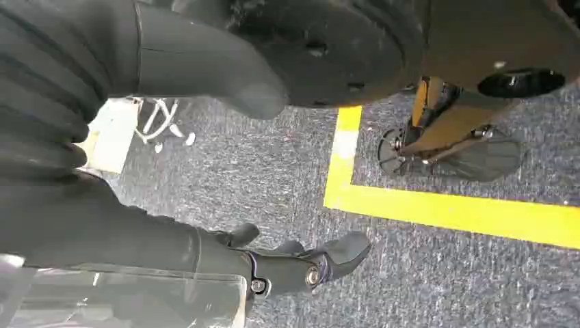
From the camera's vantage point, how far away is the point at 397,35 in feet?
0.33

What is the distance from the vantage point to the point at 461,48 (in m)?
0.17

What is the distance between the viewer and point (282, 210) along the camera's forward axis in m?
0.80

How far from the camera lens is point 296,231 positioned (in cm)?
75.8

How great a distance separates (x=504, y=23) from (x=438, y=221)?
494 millimetres

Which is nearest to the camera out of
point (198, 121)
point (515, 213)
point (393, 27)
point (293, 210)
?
point (393, 27)

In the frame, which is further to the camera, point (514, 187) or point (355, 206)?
point (355, 206)

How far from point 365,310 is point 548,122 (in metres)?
0.48

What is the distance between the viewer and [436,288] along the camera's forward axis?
55.0 cm

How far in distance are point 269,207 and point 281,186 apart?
0.07m

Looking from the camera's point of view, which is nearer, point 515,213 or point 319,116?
point 515,213

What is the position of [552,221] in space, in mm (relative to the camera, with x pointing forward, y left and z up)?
(470, -421, -88)

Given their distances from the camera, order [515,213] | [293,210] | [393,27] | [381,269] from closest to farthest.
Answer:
[393,27] → [515,213] → [381,269] → [293,210]

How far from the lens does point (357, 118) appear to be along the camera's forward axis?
72.0 centimetres

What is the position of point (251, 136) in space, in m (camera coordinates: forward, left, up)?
(0.910, 0.120, 0.092)

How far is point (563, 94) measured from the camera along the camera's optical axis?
19.42 inches

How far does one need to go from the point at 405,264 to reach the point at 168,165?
89.2 cm

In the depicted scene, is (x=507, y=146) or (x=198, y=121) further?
(x=198, y=121)

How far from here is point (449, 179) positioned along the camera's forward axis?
57.4 centimetres

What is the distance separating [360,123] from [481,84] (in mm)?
498

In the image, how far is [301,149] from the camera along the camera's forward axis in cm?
79.8

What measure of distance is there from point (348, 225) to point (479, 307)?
11.07 inches

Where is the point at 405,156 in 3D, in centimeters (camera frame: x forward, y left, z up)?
(60.0, -23.5, 1.9)
